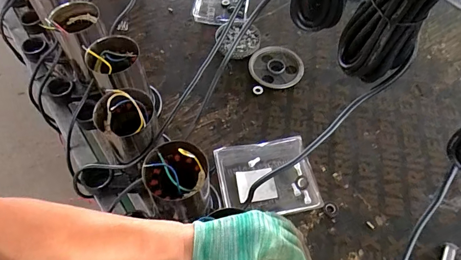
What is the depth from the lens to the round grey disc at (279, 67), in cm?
79.9
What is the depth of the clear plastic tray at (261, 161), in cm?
63.9
